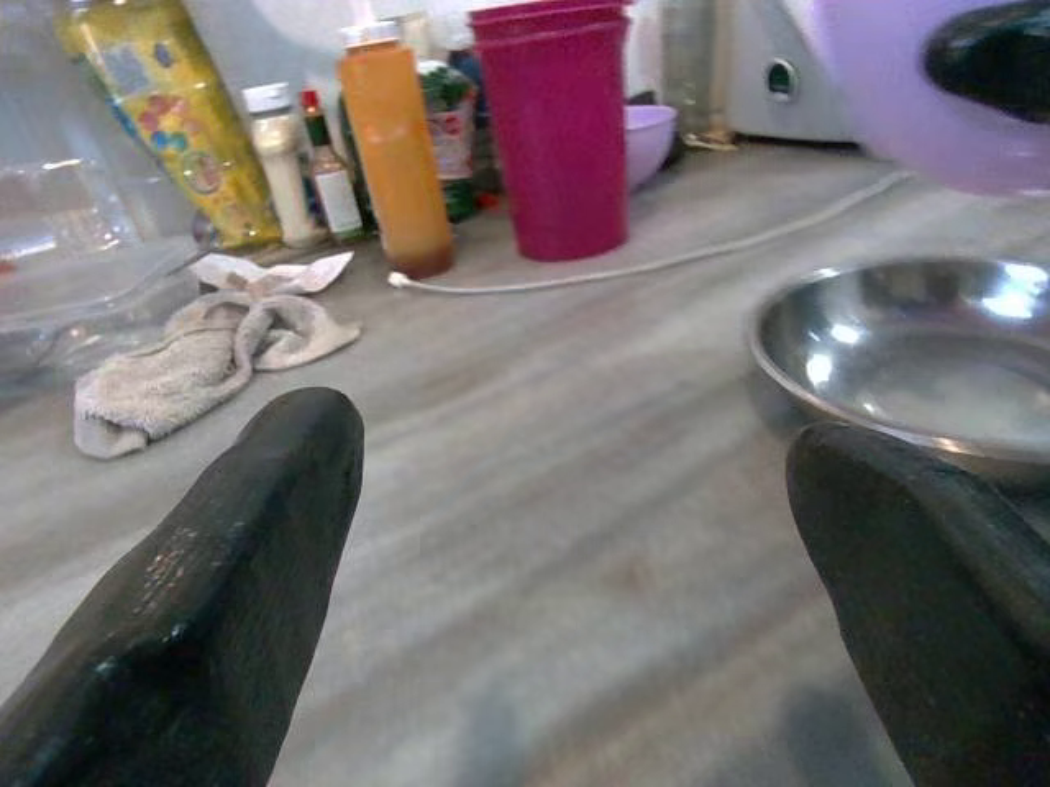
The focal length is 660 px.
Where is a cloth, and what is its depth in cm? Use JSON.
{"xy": [148, 392], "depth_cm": 32.7}
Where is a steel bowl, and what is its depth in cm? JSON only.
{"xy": [924, 351], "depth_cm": 27.8}
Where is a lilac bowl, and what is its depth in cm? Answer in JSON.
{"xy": [650, 135], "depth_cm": 54.9}
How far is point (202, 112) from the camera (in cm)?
53.5
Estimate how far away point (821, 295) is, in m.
0.29
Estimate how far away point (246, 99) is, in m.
0.54
